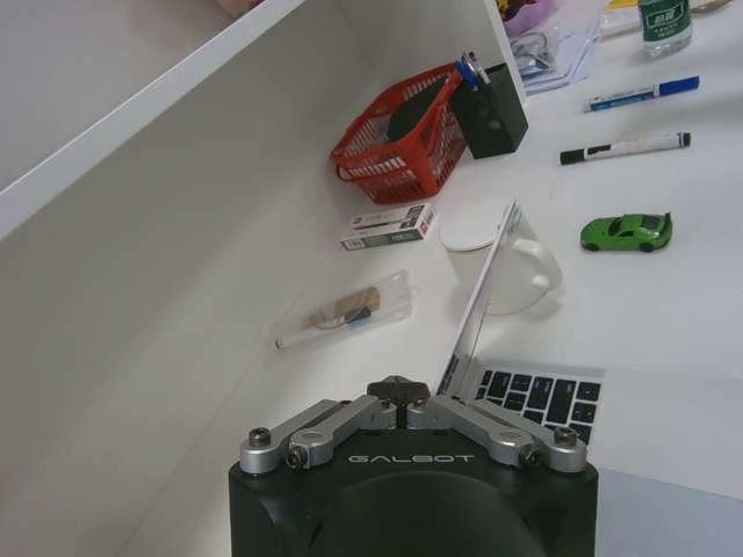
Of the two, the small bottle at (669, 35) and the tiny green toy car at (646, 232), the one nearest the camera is the tiny green toy car.
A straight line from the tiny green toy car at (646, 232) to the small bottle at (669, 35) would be 41 cm long.
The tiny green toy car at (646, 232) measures 4 cm across.
